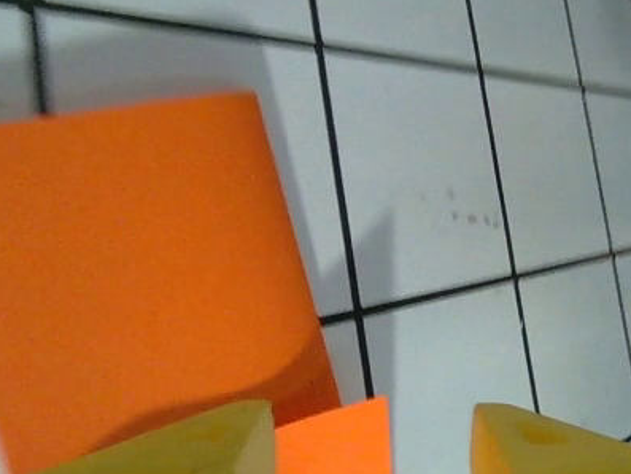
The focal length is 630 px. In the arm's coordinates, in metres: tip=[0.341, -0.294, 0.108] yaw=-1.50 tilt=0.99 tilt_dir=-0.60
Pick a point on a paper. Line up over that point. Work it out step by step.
Paper: at (108, 280)
Where the gripper would land: (112, 403)
Error right in the image ≈ -0.005 m
Error up in the image ≈ 0.031 m
Image right, in the arm's axes = (cos(yaw), sin(yaw)) = (cos(-1.50), sin(-1.50)) = (0.071, -0.997)
Image up, in the arm's axes = (-sin(yaw), cos(yaw)) = (0.997, 0.071)
Move = error right * image right + error up * image up = -0.005 * (0.071, -0.997) + 0.031 * (0.997, 0.071) = (0.031, 0.007) m
Goal = tip + move = (0.341, -0.294) + (0.031, 0.007) = (0.372, -0.287) m
Length of the move = sqrt(0.031^2 + 0.007^2) = 0.032 m
Lined up to begin with (within 0.02 m)? 0.032 >= 0.02, so no
